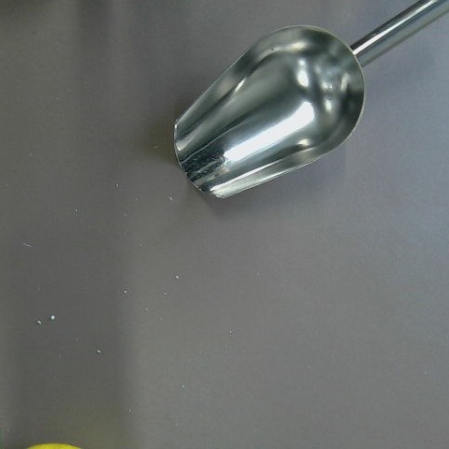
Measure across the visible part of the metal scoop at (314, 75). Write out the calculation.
Physical size ≈ 9.0 cm
Opposite edges: (276, 31), (356, 124)
Apparent size = √((356 − 276)² + (124 − 31)²) = 123 px
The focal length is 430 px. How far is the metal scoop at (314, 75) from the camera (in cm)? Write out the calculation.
Distance = focal length × physical size ÷ apparent size = 430 × 9.0 ÷ 123 = 31.5 cm
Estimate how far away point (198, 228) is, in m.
0.35
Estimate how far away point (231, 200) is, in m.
0.35
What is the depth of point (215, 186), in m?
0.34
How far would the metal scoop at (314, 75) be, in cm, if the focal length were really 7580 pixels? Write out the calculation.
Distance = focal length × physical size ÷ apparent size = 7580 × 9.0 ÷ 123 = 554.6 cm
